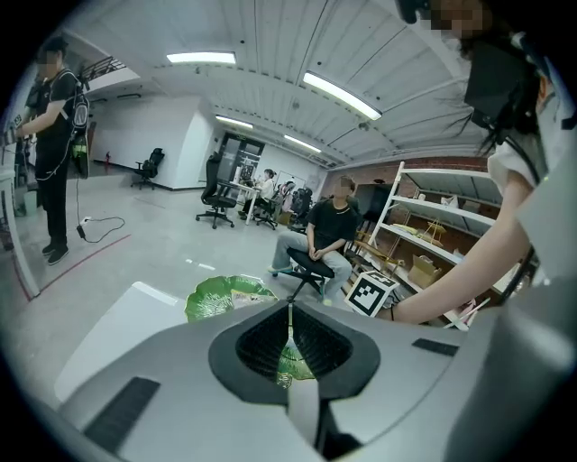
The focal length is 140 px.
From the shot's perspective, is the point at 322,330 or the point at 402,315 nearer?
the point at 322,330

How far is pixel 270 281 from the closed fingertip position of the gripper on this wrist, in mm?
1347

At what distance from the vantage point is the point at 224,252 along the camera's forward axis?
60.24 inches

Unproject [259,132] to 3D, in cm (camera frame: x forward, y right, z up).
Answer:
(383.7, -104.3, 334.4)

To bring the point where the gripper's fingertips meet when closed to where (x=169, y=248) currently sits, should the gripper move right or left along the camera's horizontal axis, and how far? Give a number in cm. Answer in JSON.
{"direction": "left", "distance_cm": 128.6}

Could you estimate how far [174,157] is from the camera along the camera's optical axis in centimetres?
269.1

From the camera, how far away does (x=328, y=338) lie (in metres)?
0.068

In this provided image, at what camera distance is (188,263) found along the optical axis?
1.117 m

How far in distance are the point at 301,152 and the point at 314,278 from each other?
4.492 meters

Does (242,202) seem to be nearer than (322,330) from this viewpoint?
No

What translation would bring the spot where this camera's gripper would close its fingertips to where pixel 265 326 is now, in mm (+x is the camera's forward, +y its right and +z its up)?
(-39, -23, -2)

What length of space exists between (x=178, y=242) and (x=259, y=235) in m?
1.321

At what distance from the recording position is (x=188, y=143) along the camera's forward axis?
286.0 cm

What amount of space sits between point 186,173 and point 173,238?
3206mm

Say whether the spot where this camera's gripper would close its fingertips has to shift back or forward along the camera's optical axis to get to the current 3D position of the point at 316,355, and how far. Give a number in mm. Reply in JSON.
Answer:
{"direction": "back", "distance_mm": 42}

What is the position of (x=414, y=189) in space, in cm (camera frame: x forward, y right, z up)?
(179.6, 211.2, 74.1)

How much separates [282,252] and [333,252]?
1.492ft

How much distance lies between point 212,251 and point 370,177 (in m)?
3.694

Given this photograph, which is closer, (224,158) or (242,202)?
(242,202)

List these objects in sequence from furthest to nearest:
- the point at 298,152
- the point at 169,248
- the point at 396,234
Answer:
1. the point at 298,152
2. the point at 396,234
3. the point at 169,248

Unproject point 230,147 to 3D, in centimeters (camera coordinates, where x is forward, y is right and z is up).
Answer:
(436.4, -226.3, 321.4)

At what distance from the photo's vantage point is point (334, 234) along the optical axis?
1.254 metres

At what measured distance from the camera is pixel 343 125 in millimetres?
2509

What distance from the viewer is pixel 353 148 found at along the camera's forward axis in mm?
3352

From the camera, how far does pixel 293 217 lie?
152.64 inches

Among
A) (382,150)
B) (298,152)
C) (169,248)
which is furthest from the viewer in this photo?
(298,152)

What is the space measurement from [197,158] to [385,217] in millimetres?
5231
